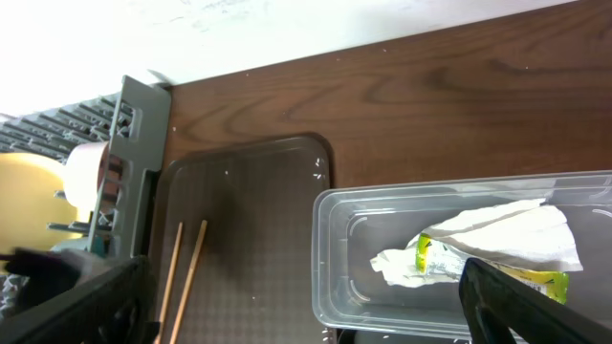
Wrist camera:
**Question:** Determine if the chopstick at (203, 225) is positioned left of the end effector.
**Answer:** yes

**Question:** fingertips to the chopstick at (203, 225), forward component along the tool axis only, in m?
**Answer:** around 0.329 metres

